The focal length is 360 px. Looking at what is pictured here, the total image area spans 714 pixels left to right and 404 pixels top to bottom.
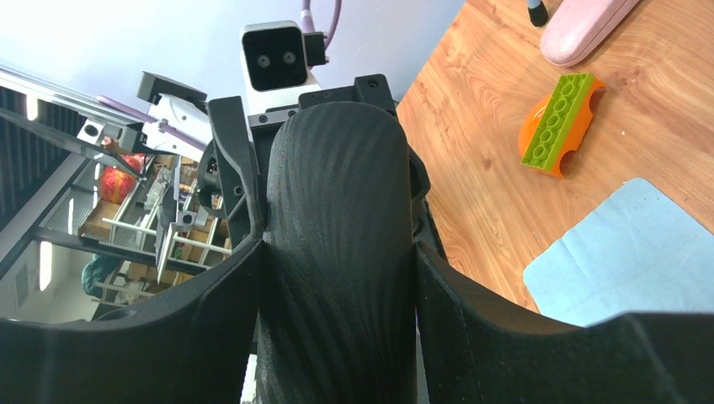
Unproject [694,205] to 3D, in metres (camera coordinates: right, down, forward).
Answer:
(0.242, 0.004, 0.256)

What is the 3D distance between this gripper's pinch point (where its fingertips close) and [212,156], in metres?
0.19

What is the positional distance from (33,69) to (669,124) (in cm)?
103.1

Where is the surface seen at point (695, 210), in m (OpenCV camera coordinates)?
(0.241, 0.008, 0.254)

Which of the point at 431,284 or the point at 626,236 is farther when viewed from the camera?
the point at 626,236

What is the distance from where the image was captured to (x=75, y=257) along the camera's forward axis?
401.6cm

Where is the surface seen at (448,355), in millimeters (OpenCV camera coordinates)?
(25, 40, 94)

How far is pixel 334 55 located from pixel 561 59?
0.49 m

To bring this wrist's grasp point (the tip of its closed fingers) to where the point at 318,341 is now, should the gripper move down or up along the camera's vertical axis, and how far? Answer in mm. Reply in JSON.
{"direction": "down", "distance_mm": 30}

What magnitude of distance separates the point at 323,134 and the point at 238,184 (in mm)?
90

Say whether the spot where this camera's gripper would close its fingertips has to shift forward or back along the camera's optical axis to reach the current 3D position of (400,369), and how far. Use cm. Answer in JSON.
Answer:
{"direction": "back", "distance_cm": 2.1}

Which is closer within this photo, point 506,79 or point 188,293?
point 188,293

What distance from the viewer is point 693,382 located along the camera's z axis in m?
0.03

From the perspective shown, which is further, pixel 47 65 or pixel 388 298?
pixel 47 65

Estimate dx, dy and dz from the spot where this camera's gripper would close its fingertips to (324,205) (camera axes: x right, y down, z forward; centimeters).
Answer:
(-0.5, -1.7, -1.2)

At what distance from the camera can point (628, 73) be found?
33.1 centimetres

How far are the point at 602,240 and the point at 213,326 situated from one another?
12.80 inches

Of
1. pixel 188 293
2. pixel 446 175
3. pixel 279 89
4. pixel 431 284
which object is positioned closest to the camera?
pixel 188 293

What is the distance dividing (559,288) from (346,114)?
0.28m

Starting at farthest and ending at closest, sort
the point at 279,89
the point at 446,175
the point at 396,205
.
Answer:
the point at 446,175 → the point at 279,89 → the point at 396,205

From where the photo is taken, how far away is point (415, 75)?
804 mm

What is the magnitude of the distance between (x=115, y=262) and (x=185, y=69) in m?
4.20

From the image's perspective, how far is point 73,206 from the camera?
367.3 centimetres

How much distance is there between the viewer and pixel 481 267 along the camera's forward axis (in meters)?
0.42

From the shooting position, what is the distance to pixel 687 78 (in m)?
0.29

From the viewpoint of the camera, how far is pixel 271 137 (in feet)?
0.80

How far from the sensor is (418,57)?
77.3 cm
